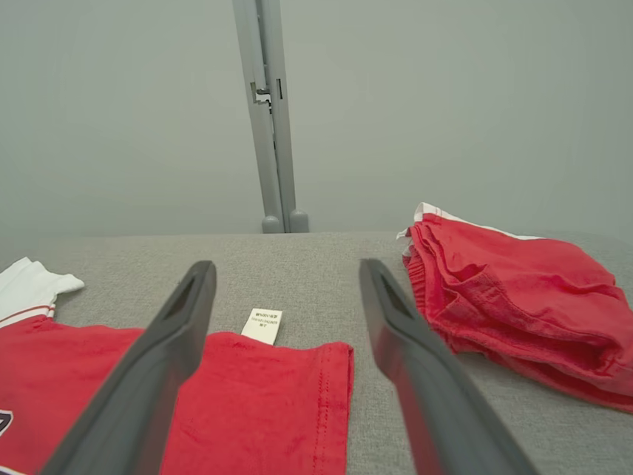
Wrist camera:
When you look at this photo, can you tell me which of the two, the surface at [46, 250] or the surface at [523, 356], is positioned farther away from the camera that took it? Use a full sentence.
Answer: For the surface at [46, 250] versus the surface at [523, 356], the deeper object is the surface at [46, 250].
What distance separates the surface at [98, 368] from the camera? Use a full sentence.
Answer: The camera is separated from the surface at [98, 368] by 9.6 in.
For the log: distance between the surface at [46, 250] and the surface at [566, 139]? Use a full sentence.
Answer: Between the surface at [46, 250] and the surface at [566, 139], the distance is 32.6 in.
please estimate depth for the surface at [562, 153]
Tell me briefly.
Answer: The depth of the surface at [562, 153] is 26.8 in.
Please give distance of the surface at [234, 84] from the surface at [98, 368]. Use a full sentence.
Answer: A string stretched from the surface at [234, 84] to the surface at [98, 368] would measure 20.5 in.
The surface at [269, 101] is how far from the camera? Use a full sentence.
Answer: The surface at [269, 101] appears at a camera distance of 25.3 in.
For this image, is the surface at [234, 84] less than 40 in away from the camera? Yes or no?
Answer: Yes.
